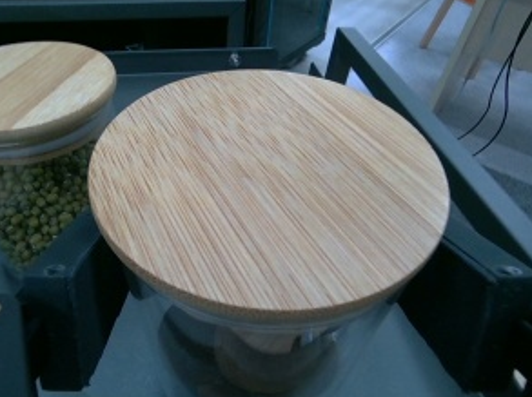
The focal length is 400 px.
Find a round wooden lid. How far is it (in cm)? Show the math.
Position in the image: (269, 193)
Endpoints: (91, 198), (447, 198)
Size in the image = 447 - 91 = 356 px
True size: about 6.2 cm
Distance = focal length * true size / size in the image = 400 * 6.2 / 356 = 7.0 cm
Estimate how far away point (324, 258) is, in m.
0.06
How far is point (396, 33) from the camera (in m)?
2.03
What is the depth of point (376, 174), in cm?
7.3
